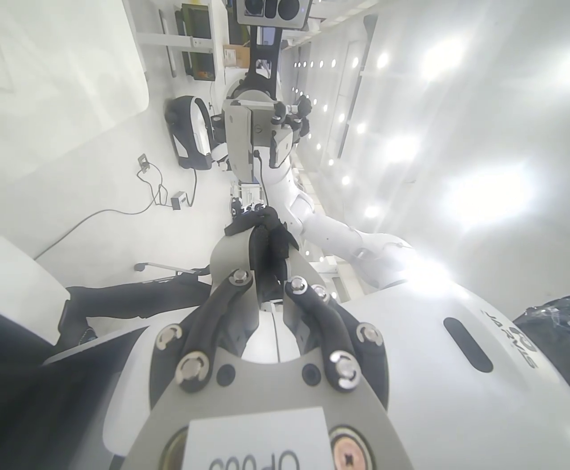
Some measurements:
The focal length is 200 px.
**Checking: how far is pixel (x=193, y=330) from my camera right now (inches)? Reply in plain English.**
In camera coordinates, pixel (x=193, y=330) has a depth of 2.9 in.

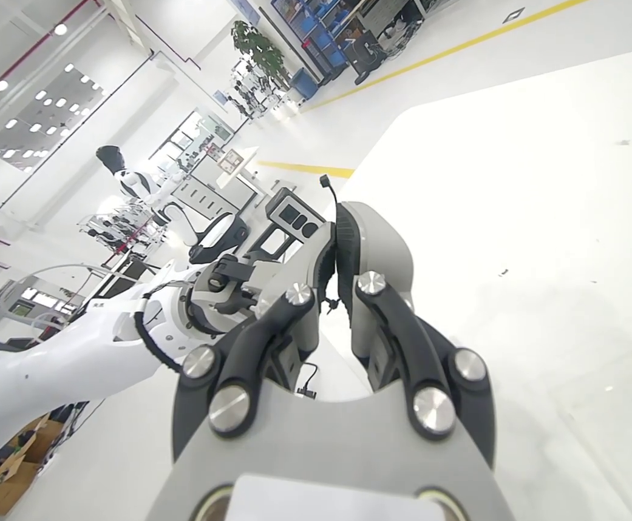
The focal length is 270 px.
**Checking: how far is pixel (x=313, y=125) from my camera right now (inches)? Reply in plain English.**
In camera coordinates, pixel (x=313, y=125) has a depth of 149.2 in.

